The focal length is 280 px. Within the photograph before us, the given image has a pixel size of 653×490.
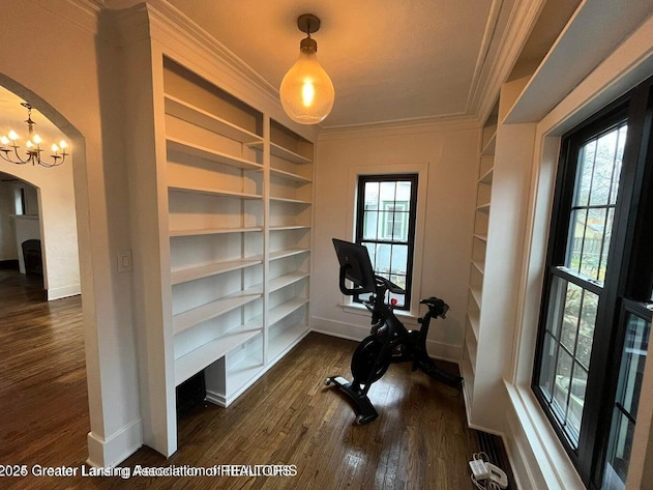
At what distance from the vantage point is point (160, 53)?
155 cm

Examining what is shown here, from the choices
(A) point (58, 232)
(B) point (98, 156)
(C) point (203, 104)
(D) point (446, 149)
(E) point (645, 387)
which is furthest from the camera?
(A) point (58, 232)

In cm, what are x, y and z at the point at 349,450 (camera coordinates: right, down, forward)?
(16, 139, 189)

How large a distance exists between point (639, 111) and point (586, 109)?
0.30m

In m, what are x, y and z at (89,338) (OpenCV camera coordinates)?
(-1.38, 0.54, 1.62)

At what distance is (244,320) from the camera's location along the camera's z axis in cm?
282

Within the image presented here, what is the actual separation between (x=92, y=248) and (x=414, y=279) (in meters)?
2.92

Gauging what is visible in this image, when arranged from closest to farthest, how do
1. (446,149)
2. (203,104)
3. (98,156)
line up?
(98,156), (203,104), (446,149)

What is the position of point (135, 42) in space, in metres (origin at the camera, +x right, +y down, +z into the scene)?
(-1.06, -1.12, 1.54)

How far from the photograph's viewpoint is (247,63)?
2027 mm

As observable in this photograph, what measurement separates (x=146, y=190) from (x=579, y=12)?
6.71 ft

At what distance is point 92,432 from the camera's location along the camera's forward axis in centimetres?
172

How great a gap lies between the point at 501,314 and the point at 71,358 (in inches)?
161

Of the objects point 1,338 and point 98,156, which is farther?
point 1,338

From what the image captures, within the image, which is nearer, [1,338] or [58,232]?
[1,338]

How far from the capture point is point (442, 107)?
8.83ft

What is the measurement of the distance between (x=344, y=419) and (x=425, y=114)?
116 inches

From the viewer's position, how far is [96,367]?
5.35 feet

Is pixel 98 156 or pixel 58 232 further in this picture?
pixel 58 232

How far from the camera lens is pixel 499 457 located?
6.12 feet

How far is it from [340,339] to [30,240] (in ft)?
24.2

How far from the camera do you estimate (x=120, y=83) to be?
5.31ft

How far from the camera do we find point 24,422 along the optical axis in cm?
204
